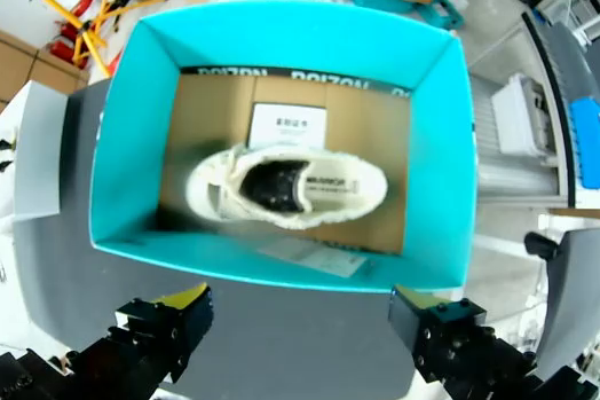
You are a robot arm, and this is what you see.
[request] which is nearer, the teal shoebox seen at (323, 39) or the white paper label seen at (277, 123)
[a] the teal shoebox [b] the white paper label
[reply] [a]
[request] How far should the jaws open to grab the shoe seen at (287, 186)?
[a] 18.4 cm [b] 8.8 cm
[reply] [b]
